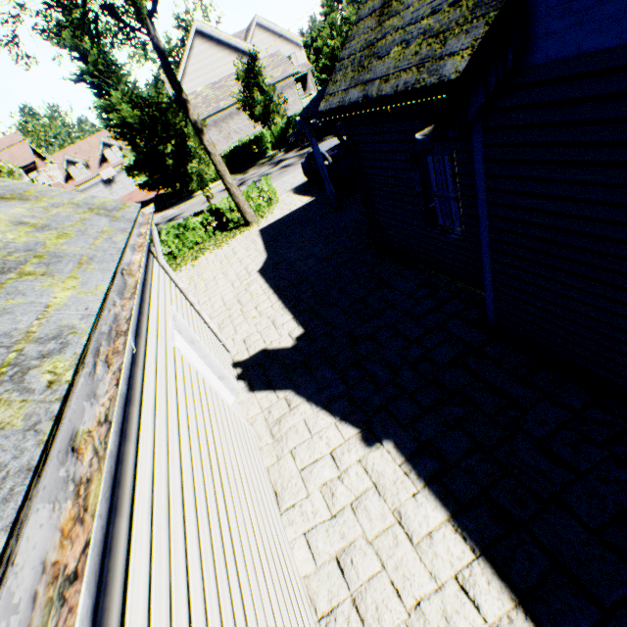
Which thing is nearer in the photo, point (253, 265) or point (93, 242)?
point (93, 242)

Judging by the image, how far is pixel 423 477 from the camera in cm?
382

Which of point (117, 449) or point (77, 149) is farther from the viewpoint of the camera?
point (77, 149)

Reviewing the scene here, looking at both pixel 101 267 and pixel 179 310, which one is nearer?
pixel 101 267

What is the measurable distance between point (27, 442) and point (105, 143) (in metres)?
53.3

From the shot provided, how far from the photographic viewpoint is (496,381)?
14.4ft

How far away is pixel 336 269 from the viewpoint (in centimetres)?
848

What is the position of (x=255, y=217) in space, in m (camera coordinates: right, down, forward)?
(-2.71, -4.48, 14.57)

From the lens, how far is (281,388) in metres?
5.88

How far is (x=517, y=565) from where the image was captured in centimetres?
295

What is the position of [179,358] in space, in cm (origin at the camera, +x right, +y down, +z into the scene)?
(-171, 57, 402)

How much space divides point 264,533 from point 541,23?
5.18 meters

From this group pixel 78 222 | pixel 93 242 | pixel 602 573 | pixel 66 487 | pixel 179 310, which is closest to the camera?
pixel 66 487

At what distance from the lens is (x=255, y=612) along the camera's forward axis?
231 centimetres

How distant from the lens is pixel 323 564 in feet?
11.6

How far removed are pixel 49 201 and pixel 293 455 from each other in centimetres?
537

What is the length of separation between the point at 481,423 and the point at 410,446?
0.94 m

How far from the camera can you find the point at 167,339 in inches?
157

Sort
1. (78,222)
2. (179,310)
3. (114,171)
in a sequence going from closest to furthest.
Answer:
(78,222) → (179,310) → (114,171)

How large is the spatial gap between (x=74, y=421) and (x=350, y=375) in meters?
4.41

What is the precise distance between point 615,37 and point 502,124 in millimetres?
1023

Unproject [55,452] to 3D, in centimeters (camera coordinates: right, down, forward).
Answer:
(-108, 58, 131)

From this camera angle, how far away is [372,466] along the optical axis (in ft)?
13.6
